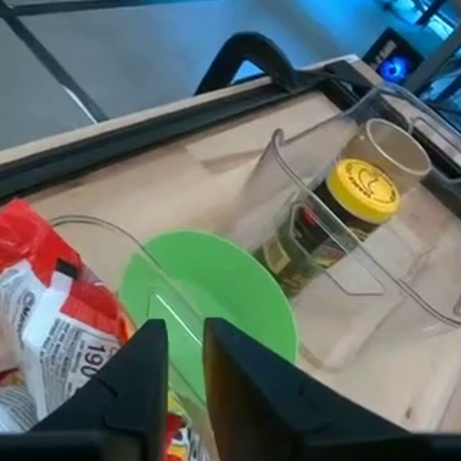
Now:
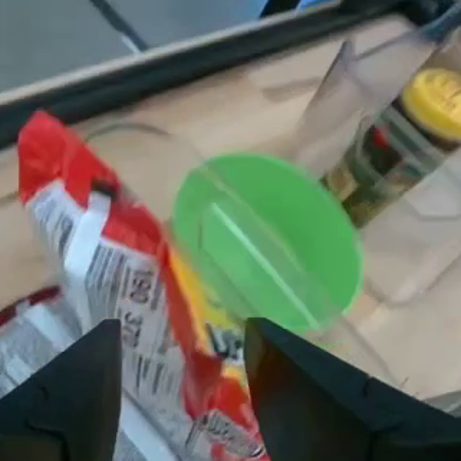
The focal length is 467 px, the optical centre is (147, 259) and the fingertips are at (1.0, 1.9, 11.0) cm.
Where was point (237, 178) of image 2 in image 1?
[180, 254]
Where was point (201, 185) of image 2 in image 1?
[143, 269]
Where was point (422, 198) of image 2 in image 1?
[346, 273]
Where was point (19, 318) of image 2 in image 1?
out of view
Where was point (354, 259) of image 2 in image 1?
[290, 325]
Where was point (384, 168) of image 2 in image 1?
[311, 247]
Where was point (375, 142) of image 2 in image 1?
[304, 222]
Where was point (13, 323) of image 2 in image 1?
out of view
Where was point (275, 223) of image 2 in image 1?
[215, 295]
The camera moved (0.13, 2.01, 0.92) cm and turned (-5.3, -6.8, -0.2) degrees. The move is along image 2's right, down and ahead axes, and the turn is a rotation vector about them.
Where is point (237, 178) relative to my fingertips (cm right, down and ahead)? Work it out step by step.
Match in image 1: (180, 254)
Lens distortion: small
Without the rotation = (180, 254) rotated by (5.3, 6.8, 0.2) degrees = (237, 210)
Parallax in y = 210 - 178 = 32 px
Pixels from centre = 210 - 259 = -49 px
Depth = (focal length * move down - pixels from centre * move ahead) / parallax = (467 * 2.01 - (-49) * 0.92) / 32 = (938.67 - (-45.08)) / 32 = 983.75 / 32 = 30.7 cm
Right of the camera = (x - centre x) * depth / focal length = (237 - 147) * 30.7 / 467 = 5.9 cm
Down from the camera = (y - centre y) * depth / focal length = (178 - 259) * 30.7 / 467 = -5.3 cm
From the fingertips = (right, down, depth) - fingertips = (5.9, -5.3, 30.7) - (1.0, 1.9, 11.0) = (4.9, -7.2, 19.7) cm
Is that point where the fingertips would close? no
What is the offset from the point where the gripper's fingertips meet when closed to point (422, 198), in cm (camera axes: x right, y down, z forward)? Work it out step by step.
Match in image 1: (346, 273)
Lens distortion: small
Without the rotation = (346, 273) rotated by (5.3, 6.8, 0.2) degrees = (416, 230)
Parallax in y = 230 - 198 = 32 px
Pixels from centre = 230 - 259 = -29 px
Depth = (focal length * move down - pixels from centre * move ahead) / parallax = (467 * 2.01 - (-29) * 0.92) / 32 = (938.67 - (-26.68)) / 32 = 965.35 / 32 = 30.2 cm
Right of the camera ≈ 18.0 cm
Down from the camera ≈ -3.9 cm
From the fingertips = (right, down, depth) - fingertips = (18.0, -3.9, 30.2) - (1.0, 1.9, 11.0) = (17.0, -5.8, 19.2) cm
Is that point where the fingertips would close? no
